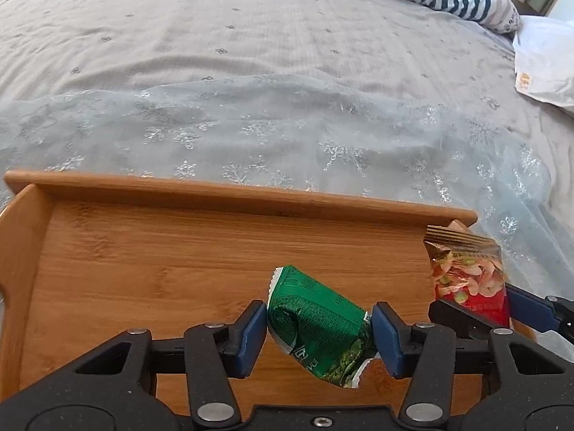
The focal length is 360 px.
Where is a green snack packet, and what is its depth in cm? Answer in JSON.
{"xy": [315, 323], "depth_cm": 13.6}
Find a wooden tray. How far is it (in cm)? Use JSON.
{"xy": [87, 256], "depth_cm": 18.1}
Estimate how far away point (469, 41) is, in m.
0.80
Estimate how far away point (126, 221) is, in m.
0.20
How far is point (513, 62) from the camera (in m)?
0.85
